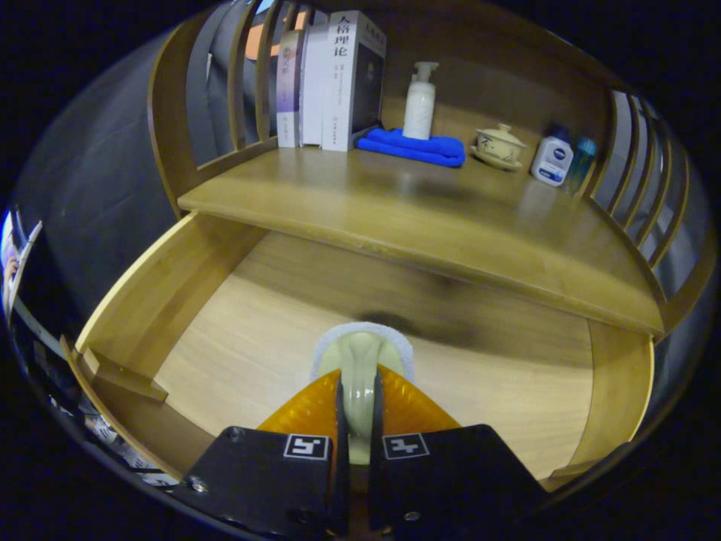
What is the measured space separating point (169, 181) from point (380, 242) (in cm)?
20.7

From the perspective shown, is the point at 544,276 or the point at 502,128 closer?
the point at 544,276

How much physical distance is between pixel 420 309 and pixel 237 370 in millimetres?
206

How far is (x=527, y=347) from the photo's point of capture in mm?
225

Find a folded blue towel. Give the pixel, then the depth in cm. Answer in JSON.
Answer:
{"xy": [411, 146], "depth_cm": 26.4}

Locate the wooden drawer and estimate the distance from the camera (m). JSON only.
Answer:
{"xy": [227, 338], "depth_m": 0.215}

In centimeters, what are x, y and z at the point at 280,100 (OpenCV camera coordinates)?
(-10.8, -26.3, 23.0)

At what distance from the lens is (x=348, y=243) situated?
5.57 inches

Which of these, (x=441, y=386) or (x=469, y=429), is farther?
(x=441, y=386)

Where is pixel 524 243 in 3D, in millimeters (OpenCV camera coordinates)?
(118, -23, 144)

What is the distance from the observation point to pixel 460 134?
0.34m

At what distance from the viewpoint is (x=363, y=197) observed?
0.18 m

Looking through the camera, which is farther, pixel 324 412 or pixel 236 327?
pixel 236 327

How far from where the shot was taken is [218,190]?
185mm

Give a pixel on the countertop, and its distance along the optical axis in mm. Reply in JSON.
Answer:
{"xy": [415, 218], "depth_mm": 156}

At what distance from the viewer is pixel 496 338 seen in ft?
0.77

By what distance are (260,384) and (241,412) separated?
1.56 inches

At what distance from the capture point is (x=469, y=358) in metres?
0.22

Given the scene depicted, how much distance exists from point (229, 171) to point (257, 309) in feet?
0.60

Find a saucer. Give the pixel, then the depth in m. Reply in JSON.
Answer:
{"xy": [507, 165], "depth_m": 0.284}

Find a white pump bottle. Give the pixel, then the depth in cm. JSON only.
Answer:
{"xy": [420, 101], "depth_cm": 27.6}

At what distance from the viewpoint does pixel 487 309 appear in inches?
10.43
